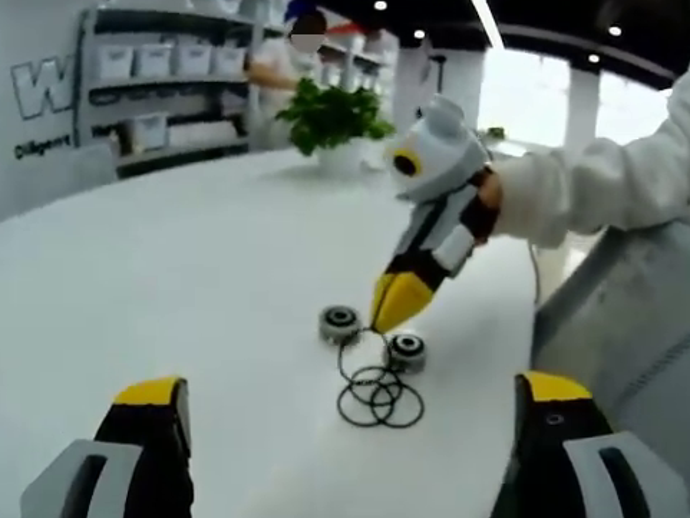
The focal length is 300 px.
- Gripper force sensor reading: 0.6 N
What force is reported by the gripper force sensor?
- The gripper force sensor reports a force of 0.6 N.
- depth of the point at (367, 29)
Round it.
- Its depth is about 3.48 m.
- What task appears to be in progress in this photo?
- A hand-held gripper appears to be picking up or arranging thin black rings on a white surface.
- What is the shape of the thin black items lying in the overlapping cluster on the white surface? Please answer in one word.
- Circular
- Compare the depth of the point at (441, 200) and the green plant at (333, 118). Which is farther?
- The farther one is the green plant at (333, 118).
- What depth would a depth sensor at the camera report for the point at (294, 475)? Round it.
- 0.16 m, roughly.
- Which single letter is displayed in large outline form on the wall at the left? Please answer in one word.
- W
